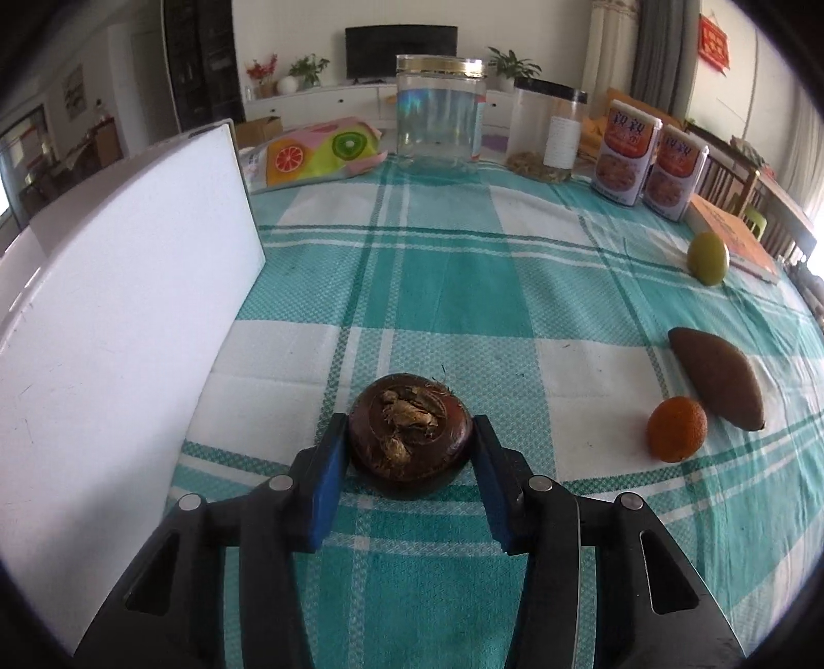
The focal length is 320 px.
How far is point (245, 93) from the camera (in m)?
1.811
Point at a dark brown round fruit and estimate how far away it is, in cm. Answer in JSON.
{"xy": [410, 435], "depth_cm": 10.0}
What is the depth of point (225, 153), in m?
0.125
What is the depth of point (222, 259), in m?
0.144
